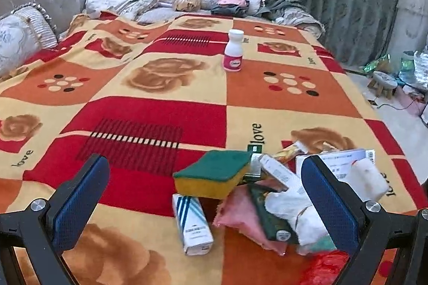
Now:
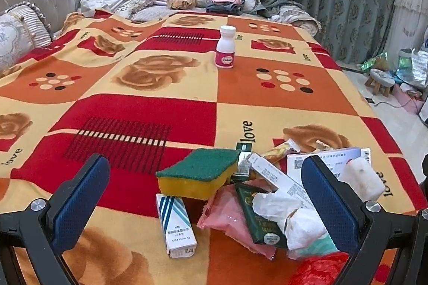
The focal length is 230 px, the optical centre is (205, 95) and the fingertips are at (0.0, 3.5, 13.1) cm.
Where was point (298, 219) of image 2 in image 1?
[309, 216]
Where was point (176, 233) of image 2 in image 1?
[193, 232]
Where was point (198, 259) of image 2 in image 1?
[214, 255]
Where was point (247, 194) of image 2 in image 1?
[260, 194]
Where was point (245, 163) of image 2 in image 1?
[256, 164]
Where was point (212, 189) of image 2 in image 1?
[226, 189]
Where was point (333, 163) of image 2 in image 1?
[339, 164]
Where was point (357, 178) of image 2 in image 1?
[363, 178]
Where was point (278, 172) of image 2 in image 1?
[288, 173]
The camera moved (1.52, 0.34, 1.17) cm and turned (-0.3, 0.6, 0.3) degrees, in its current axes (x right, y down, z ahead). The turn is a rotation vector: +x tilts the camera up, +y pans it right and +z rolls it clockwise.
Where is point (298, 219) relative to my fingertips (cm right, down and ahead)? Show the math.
Match in image 1: (309, 216)
Lens distortion: too large to triangulate
Estimated depth ≈ 18.1 cm
Right of the camera ≈ 8.7 cm
Down from the camera ≈ 11.6 cm
From the fingertips = (right, down, depth) − fingertips = (8.7, 11.6, 18.1) − (0.0, 3.5, 13.1) = (8.7, 8.1, 5.0) cm
Between the fingers? no
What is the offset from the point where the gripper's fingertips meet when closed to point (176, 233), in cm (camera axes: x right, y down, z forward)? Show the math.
Match in image 1: (193, 232)
Lens distortion: too large to triangulate
Estimated depth ≈ 19.6 cm
Right of the camera ≈ -2.9 cm
Down from the camera ≈ 13.7 cm
From the fingertips = (right, down, depth) − fingertips = (-2.9, 13.7, 19.6) − (0.0, 3.5, 13.1) = (-2.9, 10.2, 6.5) cm
Between the fingers? no
